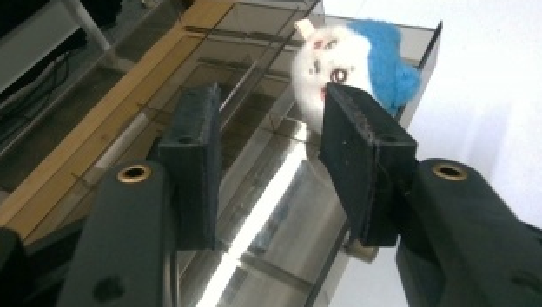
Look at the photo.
In this image, is the box located at (249, 6) over 20 in away from the camera? Reply YES or NO. NO.
Does the gap between the lens and the spot at (525, 144) exceed 5 in? Reply YES or NO. YES.
Distance of the box located at (249, 6) relative to the spot at (532, 134), in inches? No need to be exact. 8
How far is the spot at (153, 26) located from the spot at (106, 58), in inches? No need to be exact. 2
Which is the far one, the spot at (16, 162) or the spot at (106, 58)? spot at (106, 58)
Along the camera's viewing axis, how much farther is the spot at (532, 134) than the spot at (417, 54), in inches? No need to be exact. 2
